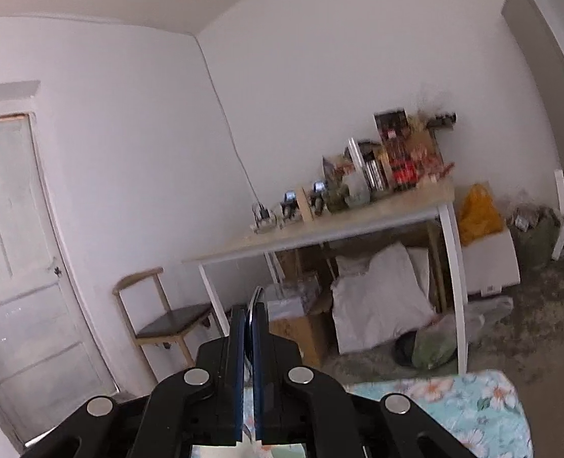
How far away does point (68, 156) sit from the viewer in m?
1.53

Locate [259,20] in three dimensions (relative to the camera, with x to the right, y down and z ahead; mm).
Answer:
(-138, -1825, 2283)

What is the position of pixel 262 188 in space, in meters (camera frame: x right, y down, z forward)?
(-0.168, -0.356, 2.689)

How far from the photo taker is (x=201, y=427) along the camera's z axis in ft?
0.21

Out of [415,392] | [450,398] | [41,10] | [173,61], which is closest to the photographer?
[450,398]

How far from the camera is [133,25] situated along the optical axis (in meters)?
2.08

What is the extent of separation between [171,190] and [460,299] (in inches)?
74.39

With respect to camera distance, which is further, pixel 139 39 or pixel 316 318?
pixel 139 39

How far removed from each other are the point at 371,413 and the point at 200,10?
10.204 ft

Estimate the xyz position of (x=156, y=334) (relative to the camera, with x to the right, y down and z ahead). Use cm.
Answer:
(-62.8, 53.8, 143.3)

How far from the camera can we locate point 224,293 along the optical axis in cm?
225.8

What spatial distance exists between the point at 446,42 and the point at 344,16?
2.570ft

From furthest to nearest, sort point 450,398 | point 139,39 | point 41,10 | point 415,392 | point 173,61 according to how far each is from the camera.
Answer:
point 173,61
point 139,39
point 41,10
point 415,392
point 450,398

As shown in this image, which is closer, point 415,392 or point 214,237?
point 415,392

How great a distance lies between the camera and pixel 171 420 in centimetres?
5.9

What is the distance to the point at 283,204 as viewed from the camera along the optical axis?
166.9 cm

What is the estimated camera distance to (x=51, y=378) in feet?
4.20

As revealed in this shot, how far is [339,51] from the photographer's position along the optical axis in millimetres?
2035

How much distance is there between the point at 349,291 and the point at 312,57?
1764 mm

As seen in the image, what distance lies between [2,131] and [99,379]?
5.624 ft

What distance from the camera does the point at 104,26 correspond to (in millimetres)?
1838

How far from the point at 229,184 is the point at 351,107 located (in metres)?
1.18

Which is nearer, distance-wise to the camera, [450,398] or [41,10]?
[450,398]
